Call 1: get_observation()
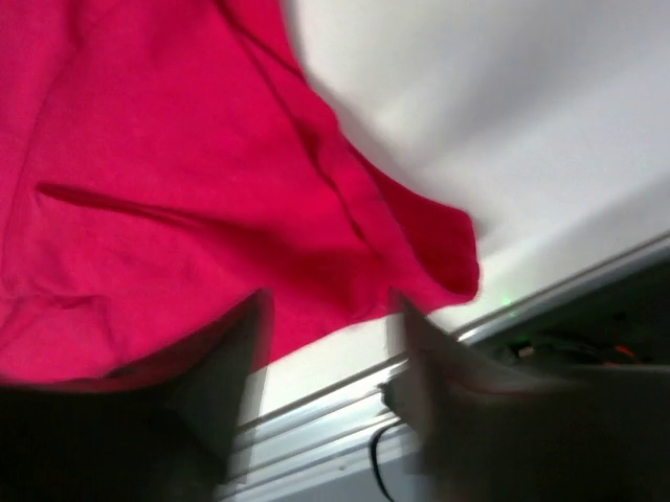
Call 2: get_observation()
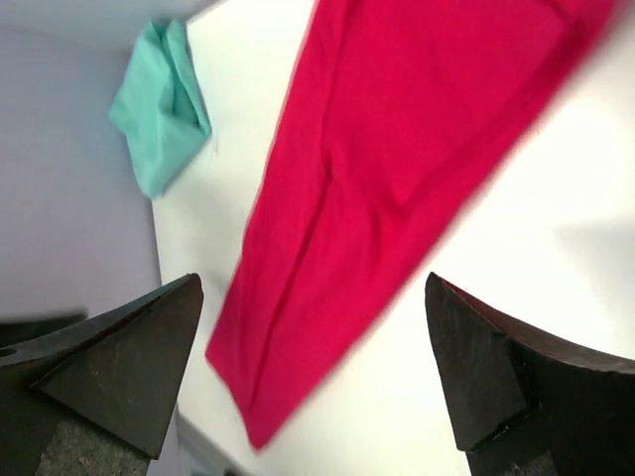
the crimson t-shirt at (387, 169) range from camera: 33.4cm
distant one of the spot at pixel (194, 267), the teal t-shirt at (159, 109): the spot at pixel (194, 267)
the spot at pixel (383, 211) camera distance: 34.8cm
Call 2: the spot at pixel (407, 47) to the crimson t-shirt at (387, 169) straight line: 9.7cm
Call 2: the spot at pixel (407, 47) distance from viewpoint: 30.7cm
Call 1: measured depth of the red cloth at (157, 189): 20.4cm
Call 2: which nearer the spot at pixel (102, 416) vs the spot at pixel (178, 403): the spot at pixel (102, 416)
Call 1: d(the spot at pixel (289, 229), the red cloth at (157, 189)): 6.9cm
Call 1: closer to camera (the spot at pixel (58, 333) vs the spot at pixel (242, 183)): the spot at pixel (242, 183)
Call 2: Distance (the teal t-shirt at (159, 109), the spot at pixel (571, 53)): 49.9cm
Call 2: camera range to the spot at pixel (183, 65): 54.3cm
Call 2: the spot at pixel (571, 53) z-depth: 23.1cm
